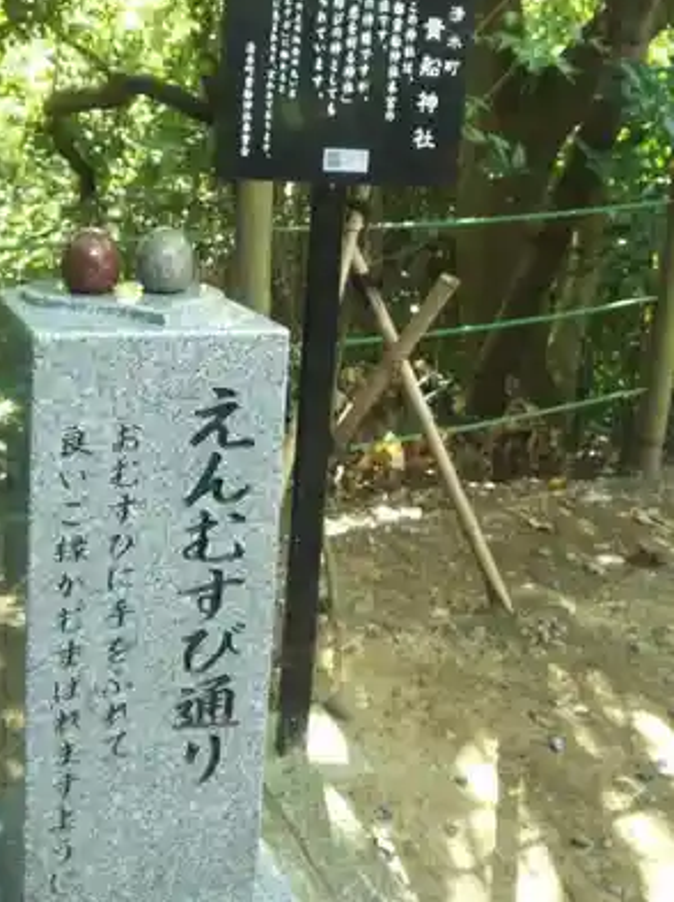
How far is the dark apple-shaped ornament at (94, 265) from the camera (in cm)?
207.2
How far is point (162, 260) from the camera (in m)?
2.100
